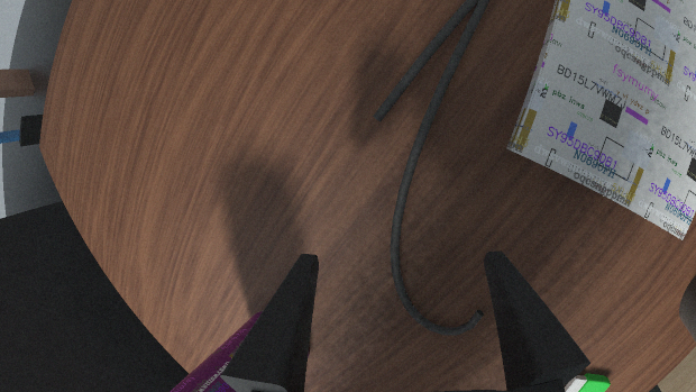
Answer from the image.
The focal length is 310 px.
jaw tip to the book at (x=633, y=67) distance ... 0.153 metres
